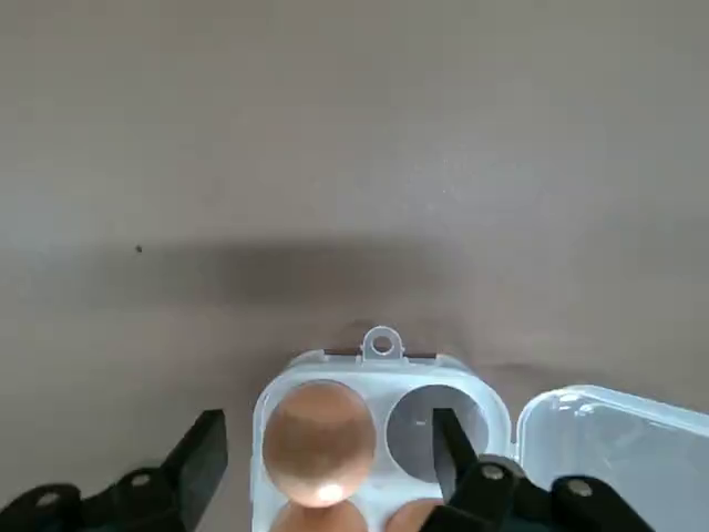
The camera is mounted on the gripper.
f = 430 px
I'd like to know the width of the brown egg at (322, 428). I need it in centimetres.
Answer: Around 4.2 centimeters across.
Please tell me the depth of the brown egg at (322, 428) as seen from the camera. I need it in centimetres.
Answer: Depth: 15.6 centimeters.
